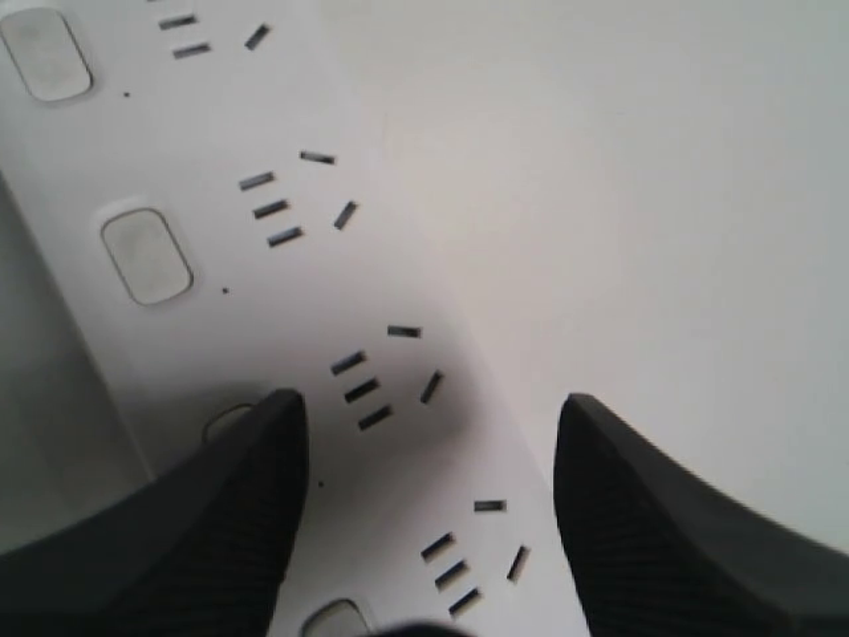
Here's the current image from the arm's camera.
How far vertically does the power strip at column 219, row 125 sit from the gripper's forward line, in the gripper's own frame? Give it in cm. Answer in JSON. Use signs: + is up. -> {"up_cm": 5.8}
How deep is the power strip at column 219, row 125 relative to the fingertips, in the gripper's pointing direction? Give it in cm. Answer in JSON. -> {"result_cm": 3.4}
Where does the power strip at column 219, row 125 sit, left or right, with respect to the gripper? Answer in JSON. -> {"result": "left"}
